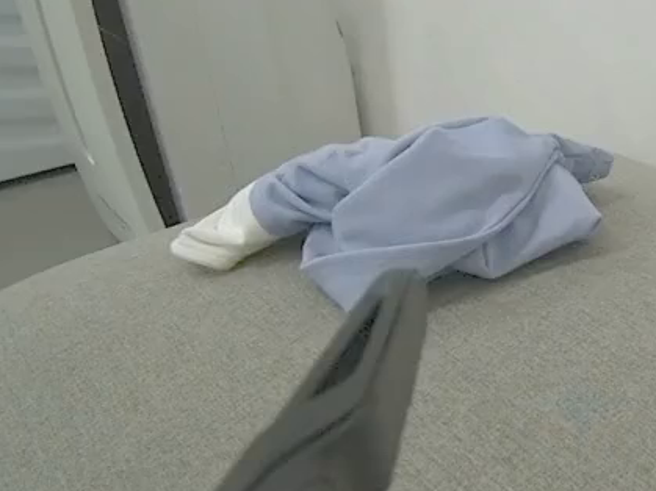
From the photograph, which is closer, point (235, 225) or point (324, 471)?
point (324, 471)

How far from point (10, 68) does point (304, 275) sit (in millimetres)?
1324

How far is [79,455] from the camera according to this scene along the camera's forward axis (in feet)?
1.272

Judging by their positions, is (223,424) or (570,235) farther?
(570,235)

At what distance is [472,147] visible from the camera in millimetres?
429

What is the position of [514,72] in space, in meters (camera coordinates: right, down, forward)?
(0.217, -0.210, 0.915)

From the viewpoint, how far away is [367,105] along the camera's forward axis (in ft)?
4.266

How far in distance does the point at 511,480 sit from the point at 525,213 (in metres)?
0.172

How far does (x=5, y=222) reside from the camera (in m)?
1.618

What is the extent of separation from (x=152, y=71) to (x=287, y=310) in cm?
66.9

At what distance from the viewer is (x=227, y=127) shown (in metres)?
1.114

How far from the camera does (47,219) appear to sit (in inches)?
63.23

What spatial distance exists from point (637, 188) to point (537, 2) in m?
0.387

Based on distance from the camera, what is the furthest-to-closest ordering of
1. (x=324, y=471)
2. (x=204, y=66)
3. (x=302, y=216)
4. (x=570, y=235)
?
1. (x=204, y=66)
2. (x=302, y=216)
3. (x=570, y=235)
4. (x=324, y=471)

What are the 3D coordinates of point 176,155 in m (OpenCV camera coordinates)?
(-0.185, -0.117, 1.098)

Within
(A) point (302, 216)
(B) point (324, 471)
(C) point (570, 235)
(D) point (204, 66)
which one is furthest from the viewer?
(D) point (204, 66)

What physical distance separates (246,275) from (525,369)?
19.3cm

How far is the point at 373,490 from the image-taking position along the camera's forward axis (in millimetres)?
91

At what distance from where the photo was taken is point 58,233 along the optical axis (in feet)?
5.080

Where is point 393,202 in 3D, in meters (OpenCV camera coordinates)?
(0.033, -0.022, 0.416)

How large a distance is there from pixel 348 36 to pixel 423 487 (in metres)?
1.051

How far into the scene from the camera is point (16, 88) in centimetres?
164.3
